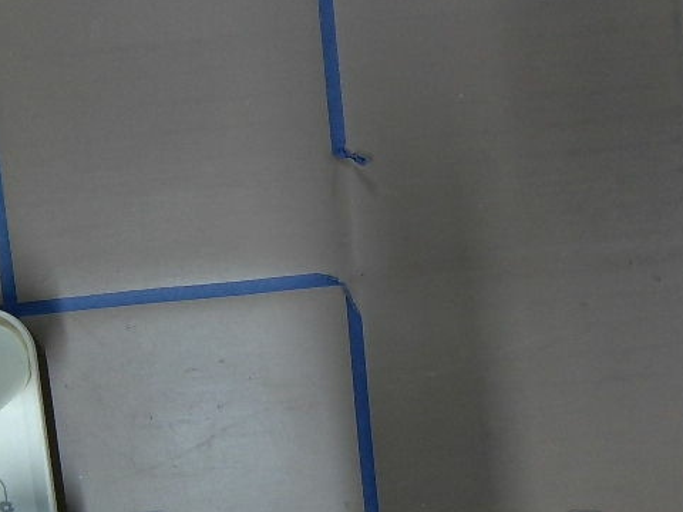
**Question:** Could you estimate how far pixel 23,394 is from the camera? (in millimeters) Number only.
**Answer:** 459

**Question:** Taking 220 mm as the threshold, is pixel 4,192 beyond it from the camera?
**Answer:** yes

**Question:** Pixel 576,268 is how far from the camera? (in millimeters) Number only.
**Answer:** 464

**Question:** Depth of pixel 290,361 from the viewer? (in millimeters) Number only.
**Answer:** 462

